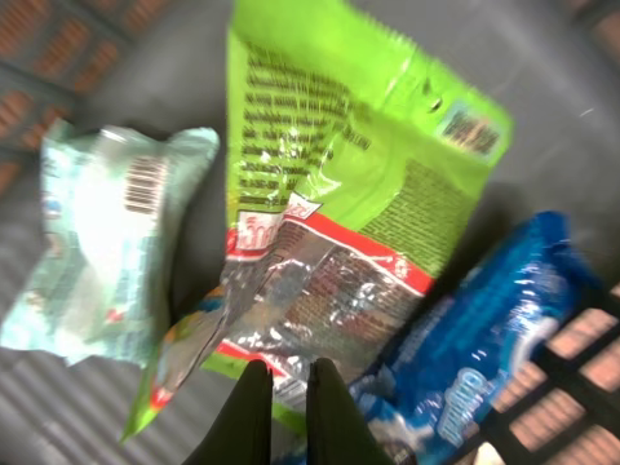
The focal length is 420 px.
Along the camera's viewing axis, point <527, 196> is 8.1 in out.
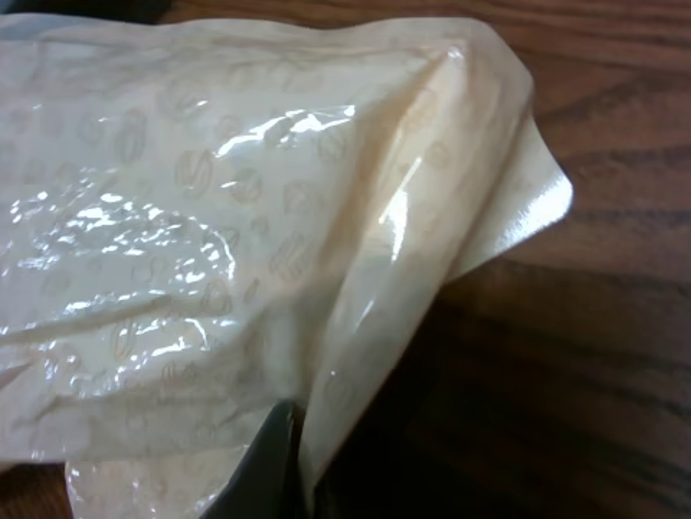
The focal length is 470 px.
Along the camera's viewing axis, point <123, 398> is 4.4 in out.
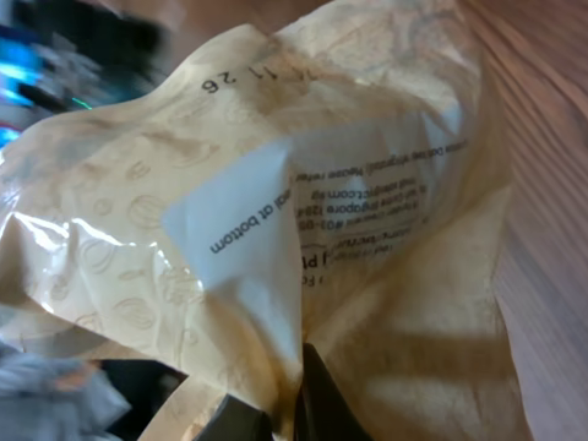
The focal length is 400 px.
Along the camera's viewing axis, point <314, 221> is 3.8 in out.
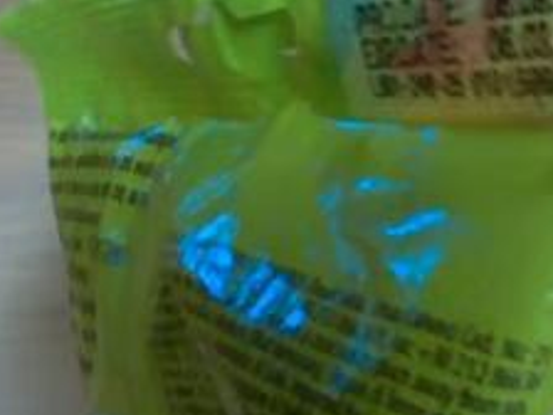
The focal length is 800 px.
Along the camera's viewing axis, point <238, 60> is 3.1 in out.
